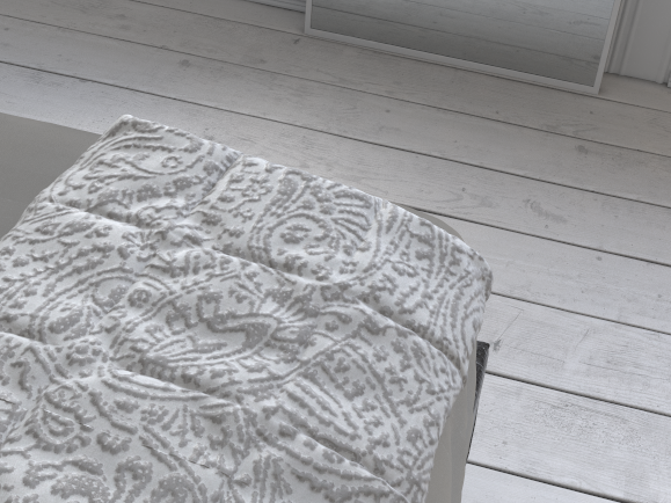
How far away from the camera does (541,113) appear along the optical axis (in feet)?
6.93

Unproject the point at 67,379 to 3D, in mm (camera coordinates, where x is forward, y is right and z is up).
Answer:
(716, -180, -86)

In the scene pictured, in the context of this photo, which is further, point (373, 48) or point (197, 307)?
point (373, 48)

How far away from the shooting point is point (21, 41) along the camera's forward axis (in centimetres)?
220

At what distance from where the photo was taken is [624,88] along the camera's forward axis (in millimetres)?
2209

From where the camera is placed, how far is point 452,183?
1.91 metres

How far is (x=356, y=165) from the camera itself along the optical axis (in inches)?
76.1

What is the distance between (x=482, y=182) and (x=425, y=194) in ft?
0.39

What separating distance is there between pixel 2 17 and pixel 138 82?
400 millimetres

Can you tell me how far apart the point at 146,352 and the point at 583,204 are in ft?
4.26

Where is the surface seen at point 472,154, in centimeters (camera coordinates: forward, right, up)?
(198, 27, 19)

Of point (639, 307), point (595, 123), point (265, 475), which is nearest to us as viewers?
point (265, 475)

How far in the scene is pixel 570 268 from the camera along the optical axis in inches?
68.7

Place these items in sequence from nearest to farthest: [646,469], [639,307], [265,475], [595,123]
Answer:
[265,475]
[646,469]
[639,307]
[595,123]

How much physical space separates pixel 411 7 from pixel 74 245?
1.51 meters

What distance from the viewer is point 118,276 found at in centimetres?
80

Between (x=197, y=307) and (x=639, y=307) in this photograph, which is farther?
(x=639, y=307)

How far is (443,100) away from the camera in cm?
212

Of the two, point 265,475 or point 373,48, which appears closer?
point 265,475

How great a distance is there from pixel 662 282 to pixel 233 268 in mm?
1117

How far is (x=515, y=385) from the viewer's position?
1537 mm

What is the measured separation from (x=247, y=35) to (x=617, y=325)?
109 cm

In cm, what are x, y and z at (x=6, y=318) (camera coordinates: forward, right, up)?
(75, -23, -5)
